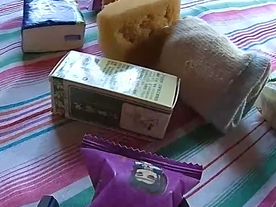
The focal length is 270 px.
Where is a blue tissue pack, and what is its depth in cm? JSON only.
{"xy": [51, 24], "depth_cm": 20.0}
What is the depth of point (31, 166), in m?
0.14
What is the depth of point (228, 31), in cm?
27.2
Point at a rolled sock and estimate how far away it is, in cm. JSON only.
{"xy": [211, 70], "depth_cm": 15.1}
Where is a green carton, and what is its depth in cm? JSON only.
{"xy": [115, 97], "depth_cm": 14.5}
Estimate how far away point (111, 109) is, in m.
0.15
